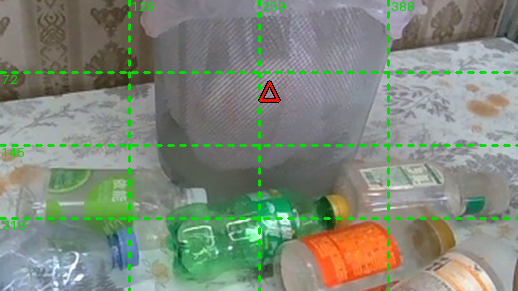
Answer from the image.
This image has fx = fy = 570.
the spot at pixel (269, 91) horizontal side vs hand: right
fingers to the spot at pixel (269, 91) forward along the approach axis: 0.340 m
